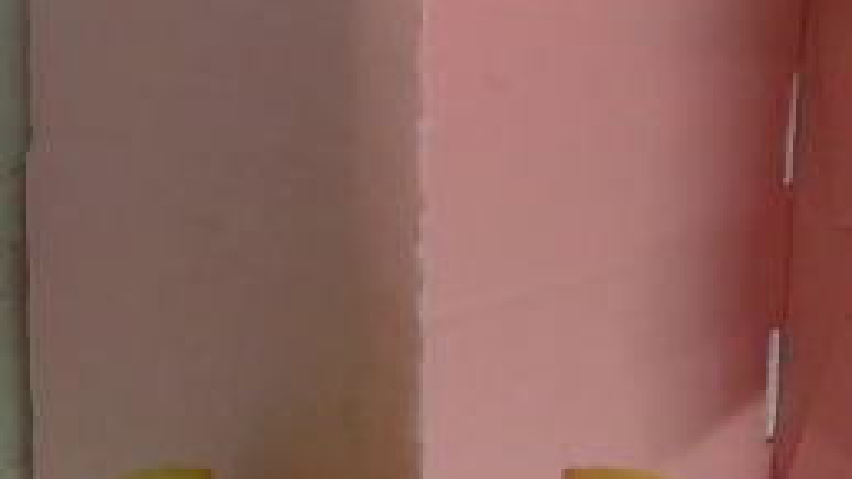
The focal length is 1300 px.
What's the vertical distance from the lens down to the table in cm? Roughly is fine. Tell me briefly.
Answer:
It's 10 cm up.
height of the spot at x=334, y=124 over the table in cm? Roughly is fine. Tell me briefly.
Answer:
It's 4 cm up.
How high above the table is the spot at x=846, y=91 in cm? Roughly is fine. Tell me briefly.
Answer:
Its height is 2 cm.
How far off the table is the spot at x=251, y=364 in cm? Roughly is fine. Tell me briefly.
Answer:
It's 3 cm up.
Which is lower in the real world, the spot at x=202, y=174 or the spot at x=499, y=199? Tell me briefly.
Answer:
The spot at x=499, y=199 is lower.
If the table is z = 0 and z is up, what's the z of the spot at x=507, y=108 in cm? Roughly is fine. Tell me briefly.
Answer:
Its height is 0 cm.
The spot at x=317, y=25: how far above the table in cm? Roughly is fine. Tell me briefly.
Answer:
Its height is 4 cm.
